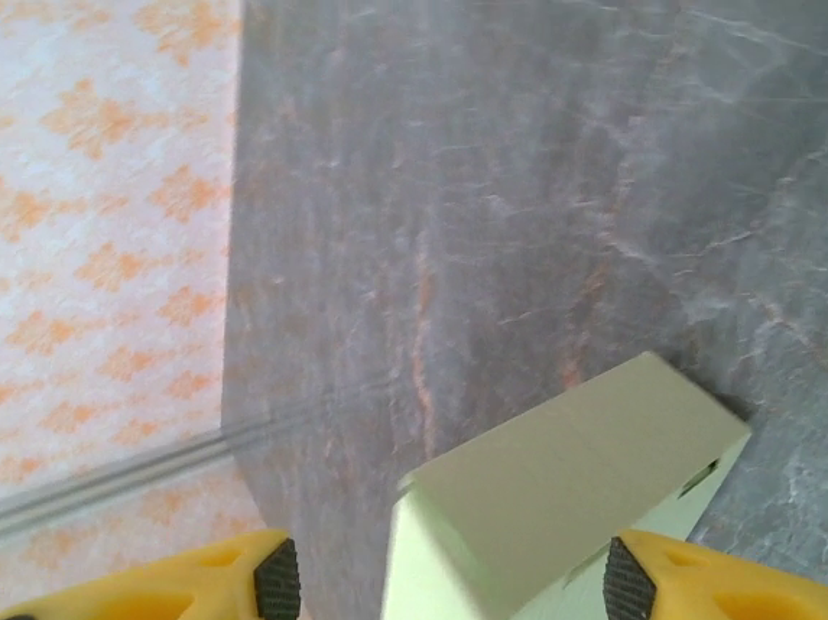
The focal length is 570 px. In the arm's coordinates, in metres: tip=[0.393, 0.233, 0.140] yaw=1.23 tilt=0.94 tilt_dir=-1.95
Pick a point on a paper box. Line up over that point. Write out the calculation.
Paper box: pixel (506, 523)
Spot straight below the gripper: (793, 362)
Error right in the image ≈ -0.019 m
Error up in the image ≈ -0.022 m
Image right, in the arm's axes = (cos(yaw), sin(yaw)) = (cos(1.23), sin(1.23)) = (0.334, 0.942)
Image up, in the arm's axes = (-sin(yaw), cos(yaw)) = (-0.942, 0.334)
Move = error right × image right + error up × image up = -0.019 × (0.334, 0.942) + (-0.022) × (-0.942, 0.334) = (0.014, -0.025) m
Target = tip + move = (0.393, 0.233) + (0.014, -0.025) = (0.407, 0.208) m
Length of the move = √(0.014² + (-0.025)²) = 0.029 m
Already lined up (within 0.02 m)? 0.029 ≥ 0.02, so no
